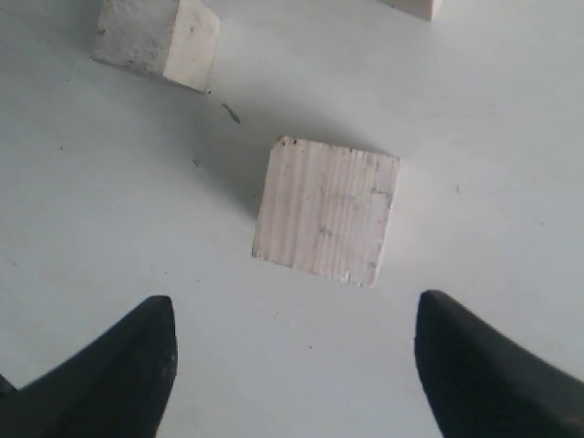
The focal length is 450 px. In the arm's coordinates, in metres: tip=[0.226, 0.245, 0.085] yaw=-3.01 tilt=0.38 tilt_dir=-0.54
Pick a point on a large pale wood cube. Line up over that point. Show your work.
Large pale wood cube: at (323, 219)
Going straight down, the gripper lands at: (334, 274)
Error right in the image: about -0.005 m
Error up in the image: about 0.020 m
Image right, in the arm's axes = (cos(yaw), sin(yaw)) = (cos(-3.01), sin(-3.01)) = (-0.991, -0.131)
Image up, in the arm's axes = (-sin(yaw), cos(yaw)) = (0.131, -0.991)
Move = error right * image right + error up * image up = -0.005 * (-0.991, -0.131) + 0.020 * (0.131, -0.991) = (0.008, -0.019) m
New position = tip + move = (0.226, 0.245) + (0.008, -0.019) = (0.234, 0.226) m
Length of the move = sqrt(0.008^2 + (-0.019)^2) = 0.021 m
Lined up already (within 0.02 m)? 0.021 >= 0.02, so no
